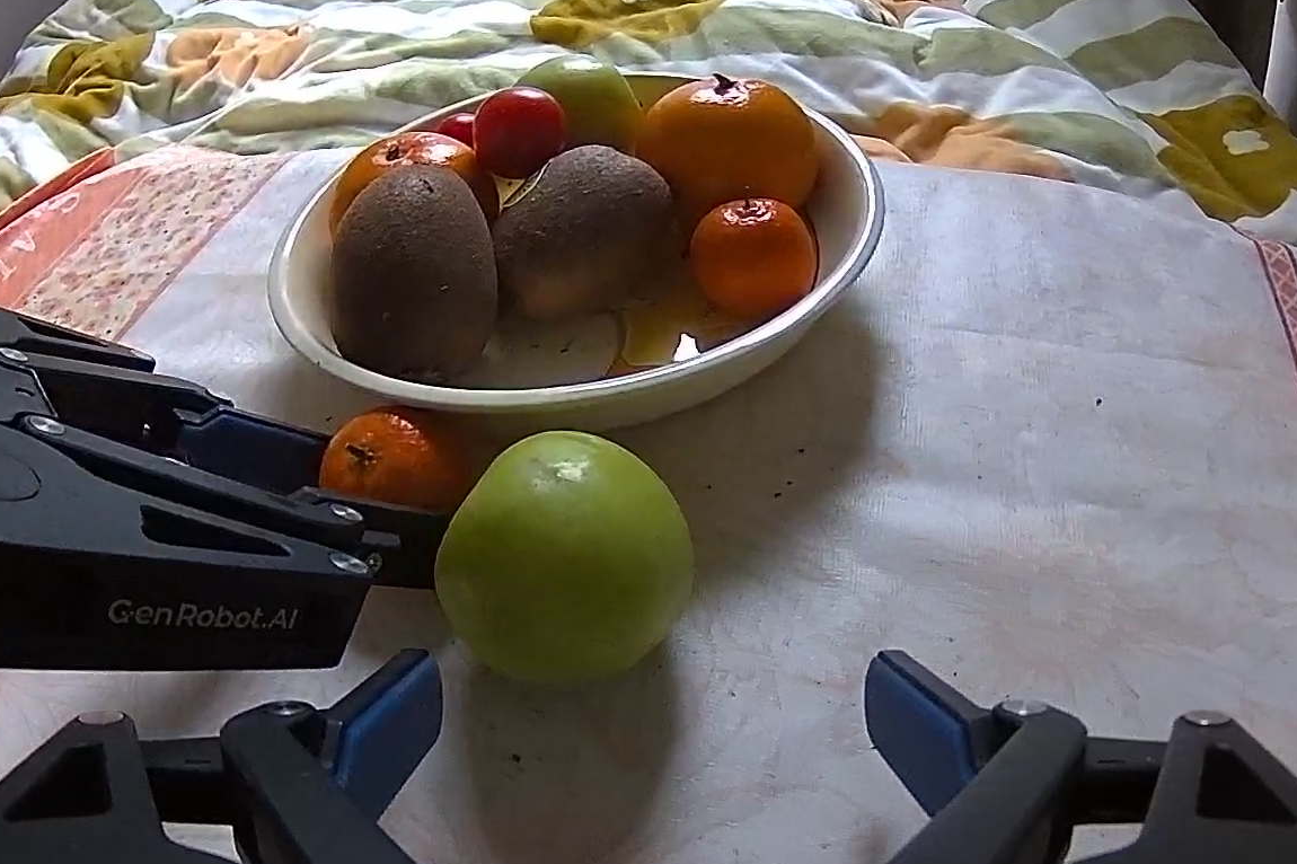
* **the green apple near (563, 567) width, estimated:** 4.8 centimetres
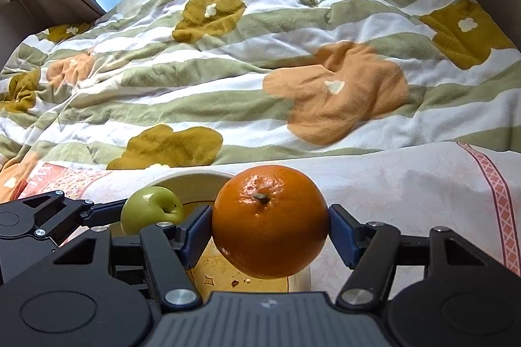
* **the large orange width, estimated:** 5.1 centimetres
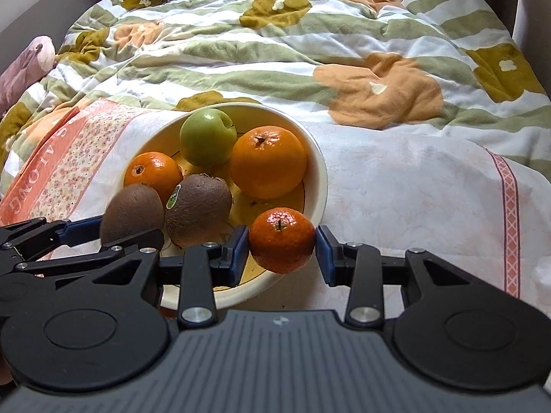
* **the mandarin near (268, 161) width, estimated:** 6.0 centimetres
